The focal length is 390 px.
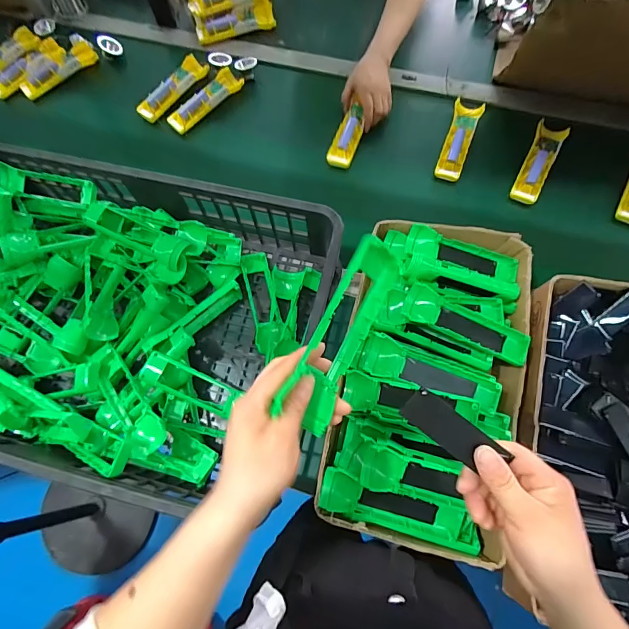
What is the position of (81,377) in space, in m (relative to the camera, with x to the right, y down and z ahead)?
(-0.316, 0.085, 0.529)

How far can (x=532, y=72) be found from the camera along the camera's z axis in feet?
2.029

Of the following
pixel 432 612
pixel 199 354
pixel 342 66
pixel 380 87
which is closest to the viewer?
pixel 432 612

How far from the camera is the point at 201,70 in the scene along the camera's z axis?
0.779 metres

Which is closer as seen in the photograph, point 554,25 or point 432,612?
point 432,612

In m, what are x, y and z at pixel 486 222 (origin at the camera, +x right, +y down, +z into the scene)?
(0.302, -0.162, 0.689)

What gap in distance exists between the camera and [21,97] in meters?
0.786

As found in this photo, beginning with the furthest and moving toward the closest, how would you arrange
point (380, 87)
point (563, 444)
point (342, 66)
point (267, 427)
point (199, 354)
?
point (342, 66)
point (380, 87)
point (199, 354)
point (563, 444)
point (267, 427)

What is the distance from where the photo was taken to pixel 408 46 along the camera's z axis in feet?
2.869

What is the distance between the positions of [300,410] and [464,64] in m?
0.855

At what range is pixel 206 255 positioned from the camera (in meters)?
0.624

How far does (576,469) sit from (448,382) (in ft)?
0.634

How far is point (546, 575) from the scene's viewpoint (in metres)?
0.270

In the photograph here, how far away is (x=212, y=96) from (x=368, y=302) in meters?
0.608

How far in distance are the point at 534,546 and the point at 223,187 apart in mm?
516

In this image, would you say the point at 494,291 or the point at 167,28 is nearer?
the point at 494,291

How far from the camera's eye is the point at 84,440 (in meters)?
0.497

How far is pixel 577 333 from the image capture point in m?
0.536

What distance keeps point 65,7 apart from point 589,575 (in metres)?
1.221

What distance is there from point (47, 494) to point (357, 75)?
1.461m

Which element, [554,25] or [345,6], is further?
[345,6]

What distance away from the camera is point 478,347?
495mm

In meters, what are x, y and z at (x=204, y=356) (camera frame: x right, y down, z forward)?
(-0.168, 0.065, 0.601)
